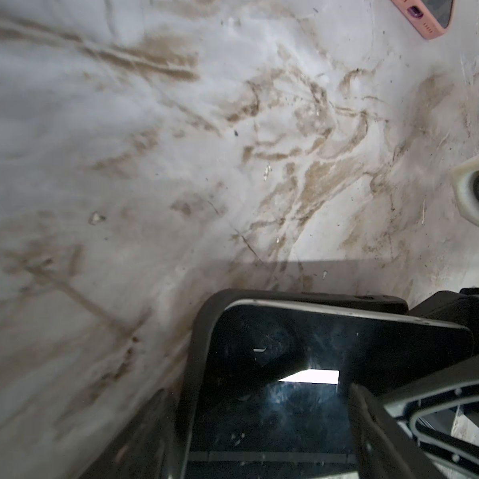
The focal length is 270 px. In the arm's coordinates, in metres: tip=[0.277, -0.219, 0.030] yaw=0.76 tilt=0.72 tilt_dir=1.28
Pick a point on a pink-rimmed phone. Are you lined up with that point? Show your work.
Pink-rimmed phone: pixel (432, 20)
Where the gripper would land if lowered vertically: (248, 396)
Gap right in the image ≈ 0.132 m
Gap up in the image ≈ 0.167 m
Image right, in the arm's axes = (cos(yaw), sin(yaw)) = (cos(0.76), sin(0.76)) = (0.725, 0.689)
Image up, in the arm's axes = (-sin(yaw), cos(yaw)) = (-0.689, 0.725)
Move = gap right * image right + gap up * image up = 0.132 * (0.725, 0.689) + 0.167 * (-0.689, 0.725) = (-0.019, 0.212) m
New position = tip + move = (0.277, -0.219) + (-0.019, 0.212) = (0.258, -0.007) m
Length of the move = sqrt((-0.019)^2 + 0.212^2) = 0.213 m
Lined up (within 0.02 m)? 0.213 >= 0.02, so no
